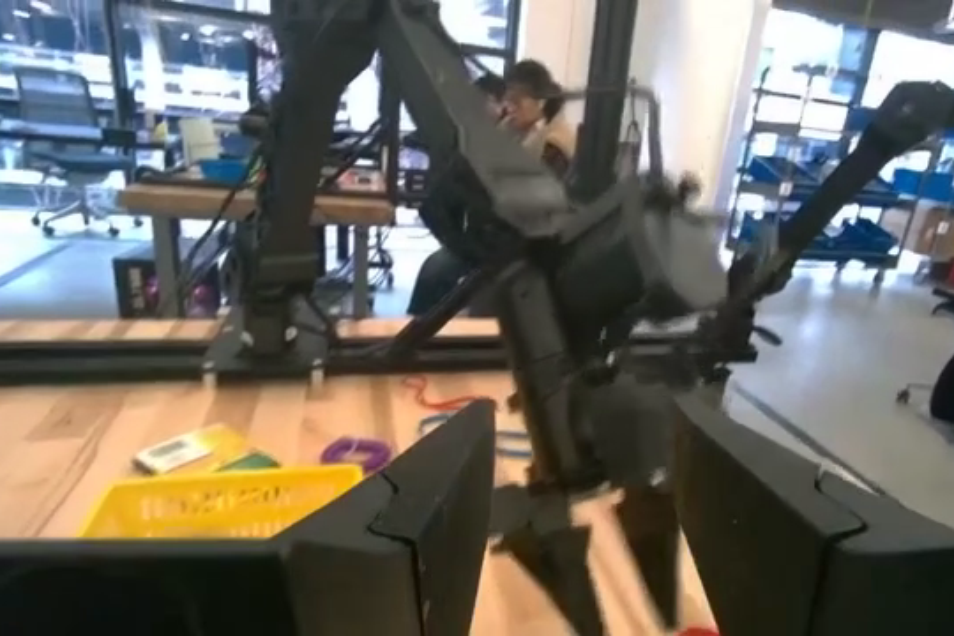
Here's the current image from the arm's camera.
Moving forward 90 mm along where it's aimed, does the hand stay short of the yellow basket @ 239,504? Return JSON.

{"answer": true}

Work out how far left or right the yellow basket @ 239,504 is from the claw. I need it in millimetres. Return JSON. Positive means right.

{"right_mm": -206}

